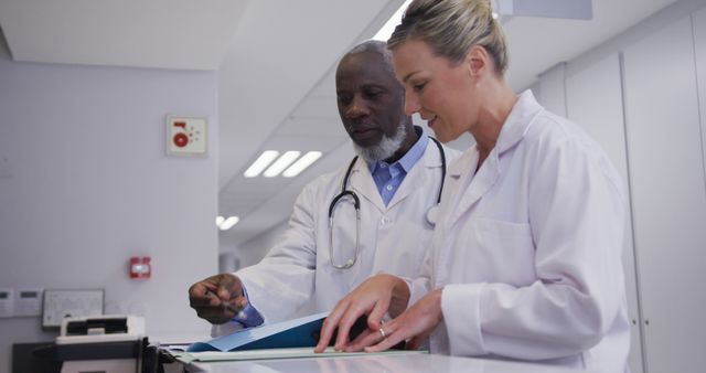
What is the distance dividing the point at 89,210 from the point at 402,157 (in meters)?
2.24

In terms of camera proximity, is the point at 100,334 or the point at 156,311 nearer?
the point at 100,334

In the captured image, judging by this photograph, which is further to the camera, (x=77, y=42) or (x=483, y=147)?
(x=77, y=42)

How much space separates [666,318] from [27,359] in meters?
2.98

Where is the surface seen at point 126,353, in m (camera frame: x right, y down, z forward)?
(-0.72, 0.53, 2.40)

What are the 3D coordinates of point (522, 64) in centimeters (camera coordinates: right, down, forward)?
(99, -71, 439)

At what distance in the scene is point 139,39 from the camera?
3293 mm

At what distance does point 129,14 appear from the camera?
3.02 meters

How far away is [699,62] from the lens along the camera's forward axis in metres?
3.47

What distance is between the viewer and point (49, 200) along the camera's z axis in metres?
3.56

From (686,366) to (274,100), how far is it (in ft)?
9.58

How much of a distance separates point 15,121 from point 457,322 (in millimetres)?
3119

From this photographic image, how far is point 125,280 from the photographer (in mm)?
3582

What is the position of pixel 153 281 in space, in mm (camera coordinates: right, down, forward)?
(-955, 458, 3611)

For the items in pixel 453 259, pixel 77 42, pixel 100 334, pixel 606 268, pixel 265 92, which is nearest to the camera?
pixel 606 268

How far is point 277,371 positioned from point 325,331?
0.33m

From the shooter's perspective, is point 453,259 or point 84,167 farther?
point 84,167

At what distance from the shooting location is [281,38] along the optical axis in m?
3.83

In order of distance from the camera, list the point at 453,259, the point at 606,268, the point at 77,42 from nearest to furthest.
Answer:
the point at 606,268 < the point at 453,259 < the point at 77,42

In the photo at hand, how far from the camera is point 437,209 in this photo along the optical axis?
1596mm

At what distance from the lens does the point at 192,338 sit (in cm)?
254

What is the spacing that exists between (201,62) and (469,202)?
2.68m

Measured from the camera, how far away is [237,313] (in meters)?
1.44
